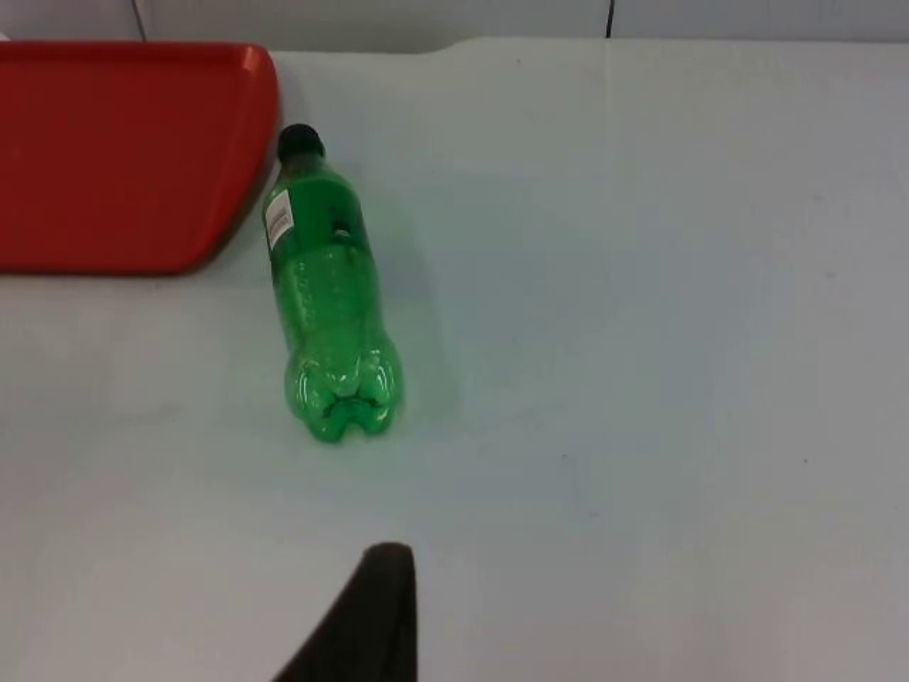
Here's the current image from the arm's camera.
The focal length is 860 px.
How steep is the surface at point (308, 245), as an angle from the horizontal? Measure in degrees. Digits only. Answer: 16
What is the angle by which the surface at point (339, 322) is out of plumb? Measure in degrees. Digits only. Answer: 81
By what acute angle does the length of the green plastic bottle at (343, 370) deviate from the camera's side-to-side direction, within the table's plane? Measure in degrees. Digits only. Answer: 78
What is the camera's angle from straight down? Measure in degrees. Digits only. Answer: 41
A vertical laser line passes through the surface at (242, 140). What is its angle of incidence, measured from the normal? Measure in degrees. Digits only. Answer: 23
